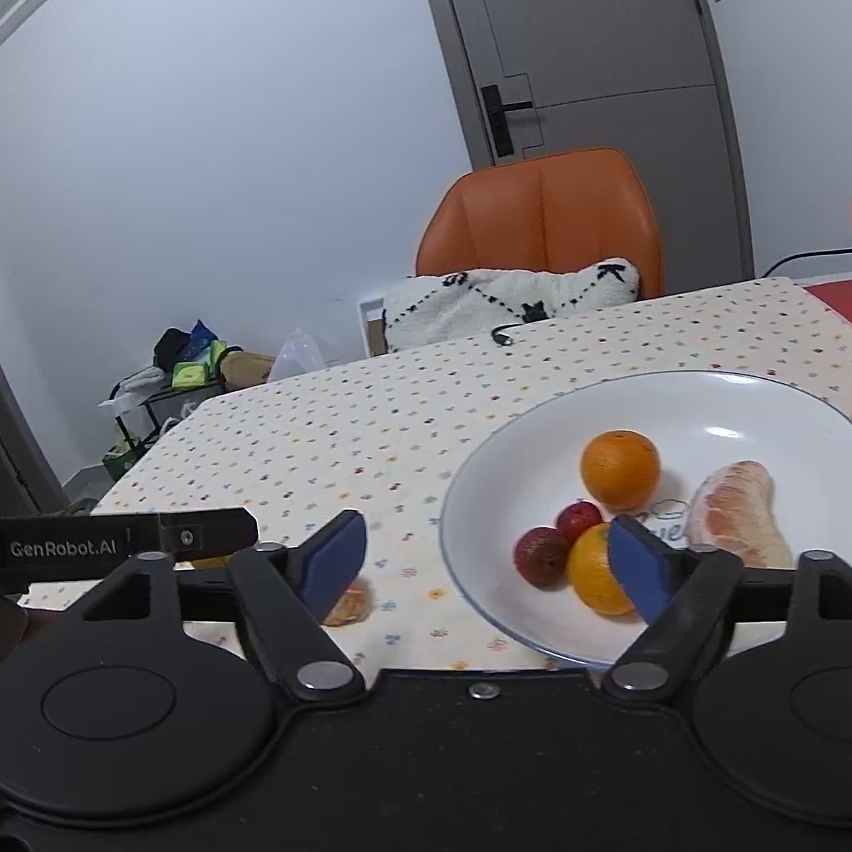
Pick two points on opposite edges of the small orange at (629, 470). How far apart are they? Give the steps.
True size: about 4.0 cm
Edges: (580, 470), (660, 470)
Size in the image = 660 - 580 = 80 px
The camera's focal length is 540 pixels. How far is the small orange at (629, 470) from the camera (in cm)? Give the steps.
Distance = focal length * true size / size in the image = 540 * 4.0 / 80 = 27.0 cm
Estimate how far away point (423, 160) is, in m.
1.627
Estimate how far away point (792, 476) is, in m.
0.237
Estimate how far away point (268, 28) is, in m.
1.411
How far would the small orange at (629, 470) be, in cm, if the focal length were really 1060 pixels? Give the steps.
Distance = focal length * true size / size in the image = 1060 * 4.0 / 80 = 53.0 cm
